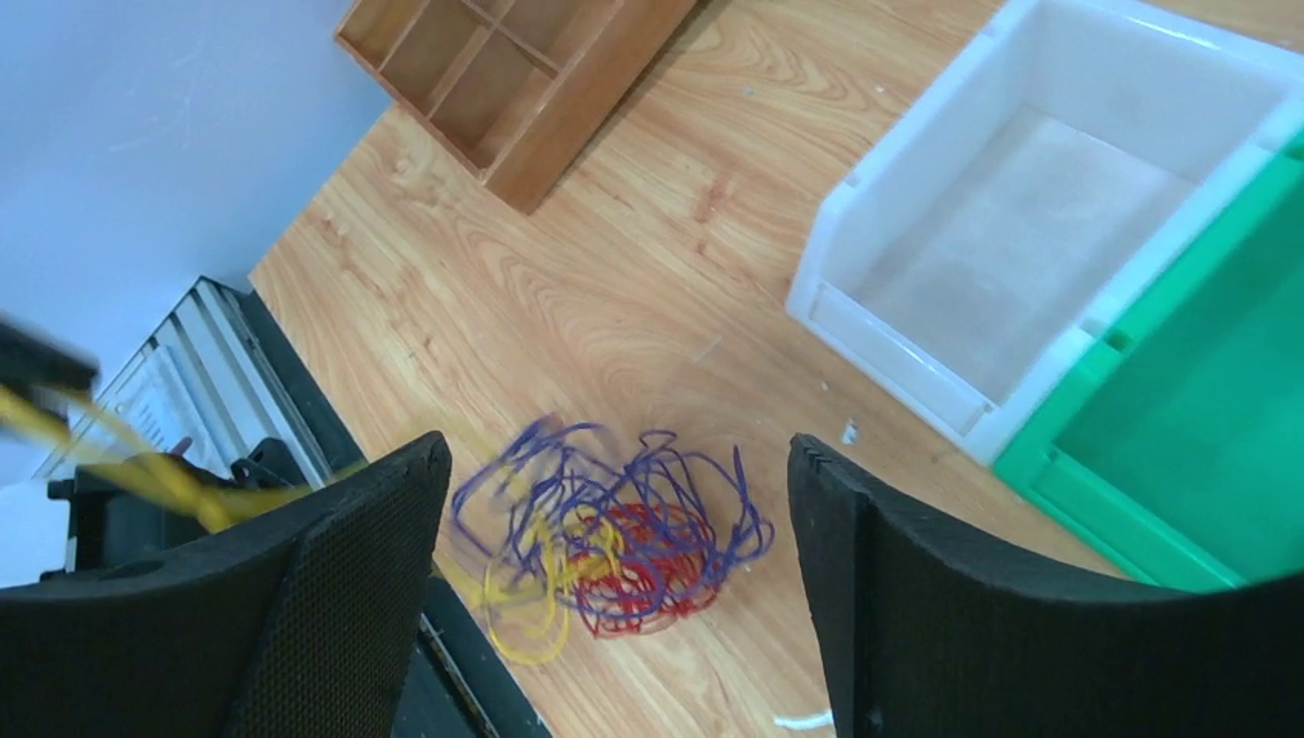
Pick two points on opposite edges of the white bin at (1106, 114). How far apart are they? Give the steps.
True size ~ 12.2 cm
Edges: (935, 82), (1149, 281)
Size in pixels = sqrt((1149 - 935)**2 + (281 - 82)**2) = 292 px
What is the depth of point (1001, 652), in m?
0.06
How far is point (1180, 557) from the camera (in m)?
0.24
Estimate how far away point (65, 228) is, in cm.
51.8
